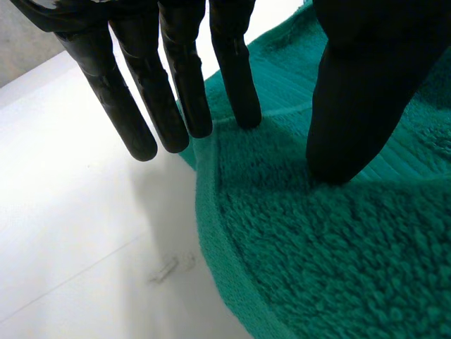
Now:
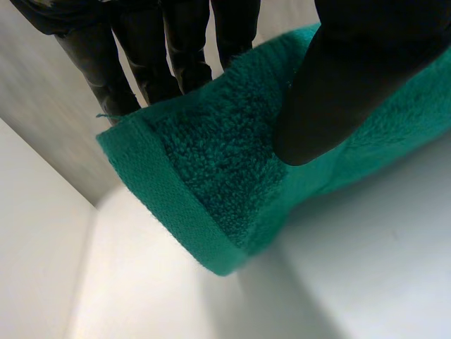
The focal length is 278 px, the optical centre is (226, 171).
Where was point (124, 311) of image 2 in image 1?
out of view
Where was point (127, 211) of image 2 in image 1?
[18, 102]
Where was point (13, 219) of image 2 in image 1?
out of view
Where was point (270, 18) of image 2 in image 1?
out of view
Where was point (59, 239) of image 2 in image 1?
out of view
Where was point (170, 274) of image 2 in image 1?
[46, 160]
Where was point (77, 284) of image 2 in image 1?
out of view
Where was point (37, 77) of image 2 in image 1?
out of view
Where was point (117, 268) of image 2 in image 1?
out of view
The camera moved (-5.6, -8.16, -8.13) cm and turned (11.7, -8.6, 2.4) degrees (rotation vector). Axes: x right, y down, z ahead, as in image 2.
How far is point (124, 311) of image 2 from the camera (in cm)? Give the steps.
In image 1: out of view, so can't triangulate
Depth by eye ≈ 34.7 cm
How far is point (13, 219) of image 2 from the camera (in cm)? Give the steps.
In image 1: out of view, so can't triangulate
Depth by eye ≈ 41.9 cm
